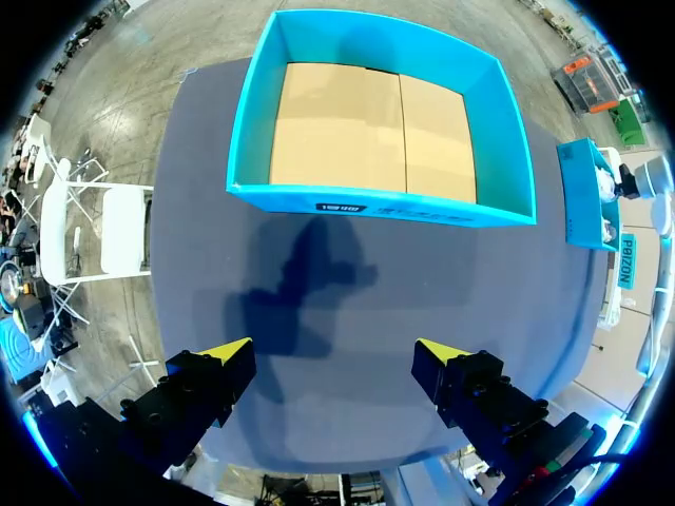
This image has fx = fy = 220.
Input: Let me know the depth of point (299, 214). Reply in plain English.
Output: As far as I can tell, point (299, 214) is 32.1 centimeters from the camera.
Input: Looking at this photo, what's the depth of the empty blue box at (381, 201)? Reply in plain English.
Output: From where the picture was taken, the empty blue box at (381, 201) is about 20.9 centimeters away.
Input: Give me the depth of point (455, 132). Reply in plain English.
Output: The distance between the lens and point (455, 132) is 32.3 centimeters.
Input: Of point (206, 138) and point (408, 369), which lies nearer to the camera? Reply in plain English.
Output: Looking at point (206, 138) and point (408, 369), the camera sits closer to point (206, 138).
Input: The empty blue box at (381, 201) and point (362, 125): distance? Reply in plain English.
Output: From the empty blue box at (381, 201) to point (362, 125) it is 18.8 centimeters.
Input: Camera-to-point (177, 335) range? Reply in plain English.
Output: The distance between the lens and point (177, 335) is 32.3 centimeters.
